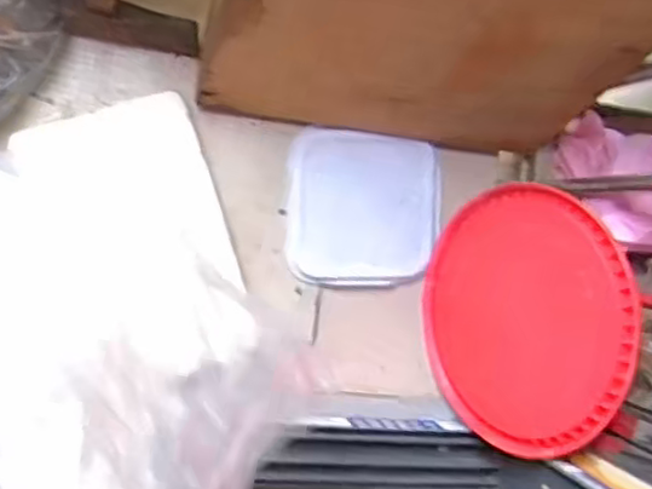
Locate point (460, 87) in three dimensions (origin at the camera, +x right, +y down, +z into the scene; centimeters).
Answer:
(14.6, -17.0, 87.0)

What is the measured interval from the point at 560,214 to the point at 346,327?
302 millimetres

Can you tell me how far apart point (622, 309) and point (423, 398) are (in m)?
0.290

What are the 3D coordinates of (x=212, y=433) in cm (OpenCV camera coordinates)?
(-7.0, 11.6, 48.3)

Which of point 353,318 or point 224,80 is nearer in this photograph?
point 224,80

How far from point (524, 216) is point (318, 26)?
1.014 ft

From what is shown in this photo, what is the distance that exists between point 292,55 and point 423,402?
45.4cm

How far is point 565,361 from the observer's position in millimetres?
843

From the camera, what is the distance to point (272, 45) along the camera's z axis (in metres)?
0.804

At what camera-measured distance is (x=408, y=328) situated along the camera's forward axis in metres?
1.004

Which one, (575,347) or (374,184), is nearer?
(575,347)

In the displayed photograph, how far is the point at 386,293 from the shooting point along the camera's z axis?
3.290 ft

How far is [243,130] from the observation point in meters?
0.967

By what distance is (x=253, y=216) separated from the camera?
97.7 cm

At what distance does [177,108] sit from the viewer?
0.912 meters

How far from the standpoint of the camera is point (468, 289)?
37.35 inches

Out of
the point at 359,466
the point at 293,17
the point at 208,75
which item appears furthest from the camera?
the point at 359,466

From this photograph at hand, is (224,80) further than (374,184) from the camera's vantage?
No

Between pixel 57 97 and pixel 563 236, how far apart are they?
1.949 ft

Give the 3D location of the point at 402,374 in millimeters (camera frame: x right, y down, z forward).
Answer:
(95, 163, 996)

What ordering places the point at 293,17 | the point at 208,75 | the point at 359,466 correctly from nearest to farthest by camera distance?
the point at 293,17, the point at 208,75, the point at 359,466

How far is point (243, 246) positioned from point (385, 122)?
22.9 centimetres

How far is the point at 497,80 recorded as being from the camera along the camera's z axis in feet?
2.806
